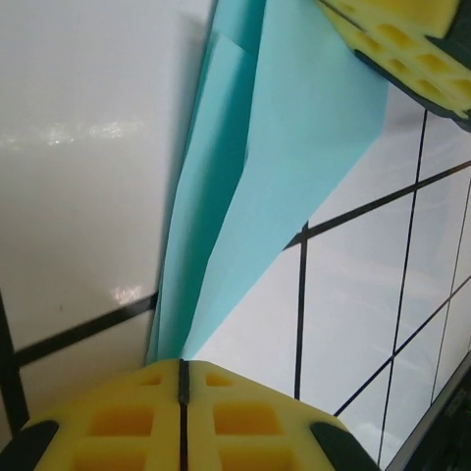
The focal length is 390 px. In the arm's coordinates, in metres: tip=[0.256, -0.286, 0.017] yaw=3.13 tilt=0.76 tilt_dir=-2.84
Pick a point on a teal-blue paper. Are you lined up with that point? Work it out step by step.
Teal-blue paper: pixel (260, 171)
Going straight down, the gripper lands at: (161, 364)
Offset right in the image ≈ 0.036 m
Offset up in the image ≈ 0.047 m
Image right, in the arm's axes = (cos(yaw), sin(yaw)) = (cos(3.13), sin(3.13)) = (-1.000, 0.012)
Image up, in the arm's axes = (-sin(yaw), cos(yaw)) = (-0.012, -1.000)
Move = offset right * image right + offset up * image up = 0.036 * (-1.000, 0.012) + 0.047 * (-0.012, -1.000) = (-0.037, -0.047) m
Goal = tip + move = (0.256, -0.286) + (-0.037, -0.047) = (0.219, -0.333) m
Length of the move = sqrt((-0.037)^2 + (-0.047)^2) = 0.060 m
Lined up (within 0.02 m)? 0.060 >= 0.02, so no
